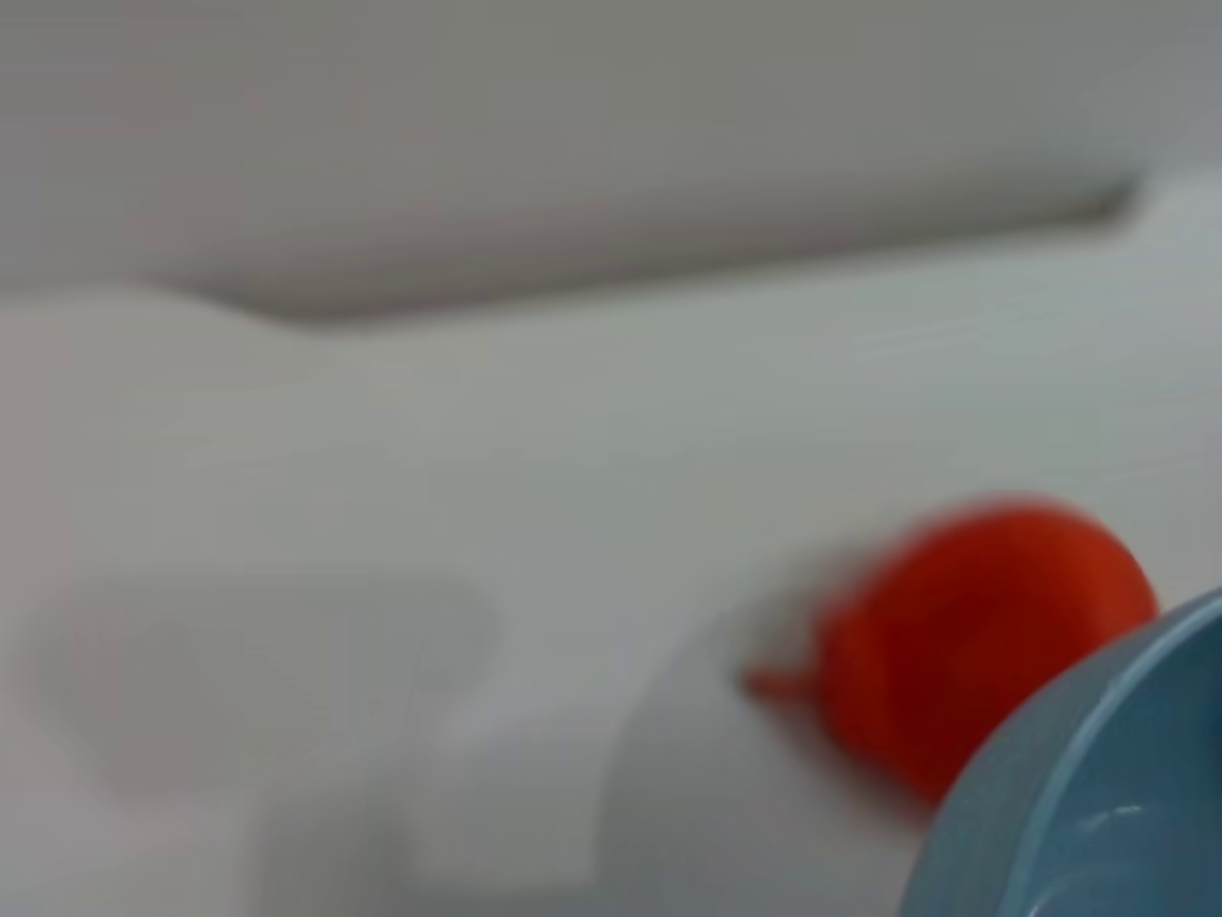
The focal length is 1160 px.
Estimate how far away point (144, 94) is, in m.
0.266
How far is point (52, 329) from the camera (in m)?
0.316
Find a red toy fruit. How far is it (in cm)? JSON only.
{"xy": [1003, 593], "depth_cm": 27.9}
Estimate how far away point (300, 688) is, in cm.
27.7
